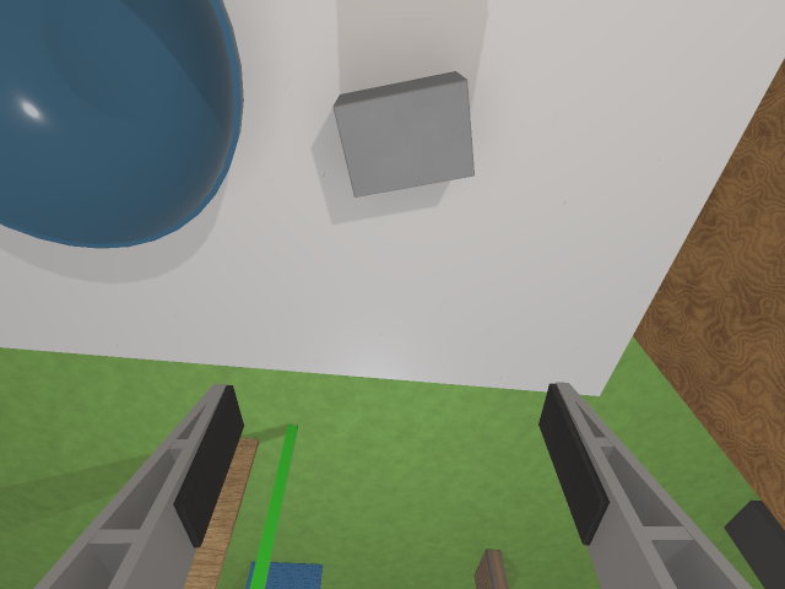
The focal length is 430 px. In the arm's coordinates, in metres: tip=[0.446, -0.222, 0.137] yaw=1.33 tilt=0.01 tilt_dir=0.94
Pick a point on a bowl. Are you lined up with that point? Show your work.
Bowl: at (114, 117)
Going straight down, the gripper lands at: (386, 164)
Offset right in the image ≈ -0.173 m
Offset up in the image ≈ 0.019 m
Image right, in the arm's axes = (cos(yaw), sin(yaw)) = (cos(1.33), sin(1.33)) = (0.238, 0.971)
Image up, in the arm's axes = (-sin(yaw), cos(yaw)) = (-0.971, 0.238)
Move = offset right * image right + offset up * image up = -0.173 * (0.238, 0.971) + 0.019 * (-0.971, 0.238) = (-0.060, -0.163) m
Goal = tip + move = (0.446, -0.222) + (-0.060, -0.163) = (0.386, -0.385) m
Length of the move = sqrt((-0.060)^2 + (-0.163)^2) = 0.174 m
Lined up (within 0.02 m)? 0.174 >= 0.02, so no
